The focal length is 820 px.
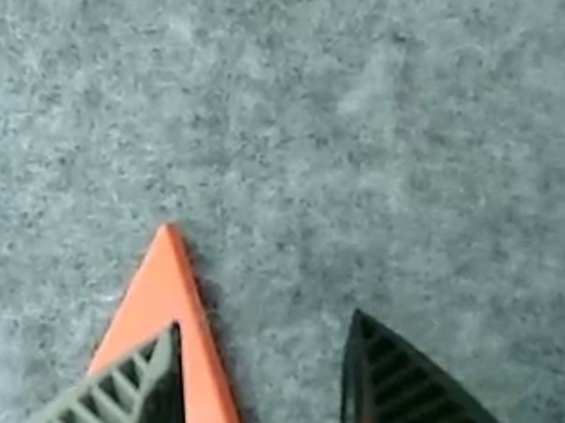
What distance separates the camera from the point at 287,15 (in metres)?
0.162

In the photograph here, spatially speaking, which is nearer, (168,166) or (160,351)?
(160,351)

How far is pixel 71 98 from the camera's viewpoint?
0.168 metres

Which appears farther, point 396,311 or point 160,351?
point 396,311

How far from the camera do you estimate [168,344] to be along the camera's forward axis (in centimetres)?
11.9

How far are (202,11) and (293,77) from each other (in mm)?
23

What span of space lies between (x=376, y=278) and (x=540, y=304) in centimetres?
3.0

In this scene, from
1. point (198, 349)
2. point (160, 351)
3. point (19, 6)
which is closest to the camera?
point (160, 351)

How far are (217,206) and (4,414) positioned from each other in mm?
60

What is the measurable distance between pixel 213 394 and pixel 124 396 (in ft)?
0.136

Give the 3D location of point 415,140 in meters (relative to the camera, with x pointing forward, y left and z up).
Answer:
(0.156, -0.025, 0.013)

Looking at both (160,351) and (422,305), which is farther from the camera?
(422,305)

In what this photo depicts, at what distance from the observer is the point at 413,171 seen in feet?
0.509

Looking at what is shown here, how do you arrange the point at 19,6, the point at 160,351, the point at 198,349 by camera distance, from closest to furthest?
the point at 160,351 → the point at 198,349 → the point at 19,6

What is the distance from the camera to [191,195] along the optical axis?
16.2 cm

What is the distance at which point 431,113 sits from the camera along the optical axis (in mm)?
156

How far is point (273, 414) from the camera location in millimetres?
154

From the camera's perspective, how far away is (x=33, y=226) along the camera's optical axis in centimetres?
16.6

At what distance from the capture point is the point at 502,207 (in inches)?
5.98

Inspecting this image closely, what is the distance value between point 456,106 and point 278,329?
54 mm

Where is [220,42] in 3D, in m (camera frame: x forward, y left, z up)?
(0.164, 0.012, 0.033)

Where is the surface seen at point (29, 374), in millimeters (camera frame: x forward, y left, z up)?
(163, 51, -33)

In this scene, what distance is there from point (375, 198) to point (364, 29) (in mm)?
33
